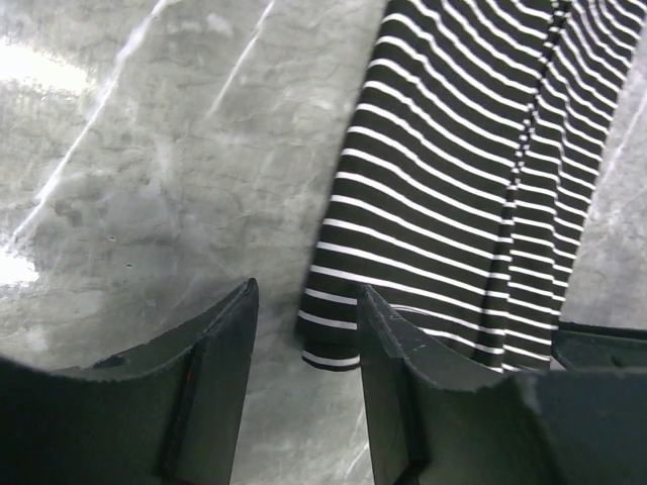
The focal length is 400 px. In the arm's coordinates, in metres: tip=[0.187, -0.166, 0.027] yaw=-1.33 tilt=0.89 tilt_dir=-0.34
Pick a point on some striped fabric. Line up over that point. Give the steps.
Striped fabric: pixel (463, 187)
Going straight down, the gripper lands at: (283, 281)
Gap right in the picture ≈ 0.094 m
Gap up in the picture ≈ 0.039 m
Picture right, in the arm's axes = (cos(yaw), sin(yaw)) = (cos(-1.33), sin(-1.33)) = (0.238, -0.971)
Picture up, in the arm's axes = (-sin(yaw), cos(yaw)) = (0.971, 0.238)
Move = gap right * picture right + gap up * picture up = 0.094 * (0.238, -0.971) + 0.039 * (0.971, 0.238) = (0.060, -0.082) m
Goal = tip + move = (0.187, -0.166) + (0.060, -0.082) = (0.247, -0.248) m
Distance to move = sqrt(0.060^2 + (-0.082)^2) = 0.102 m
Already lined up (within 0.02 m)? 0.102 >= 0.02, so no
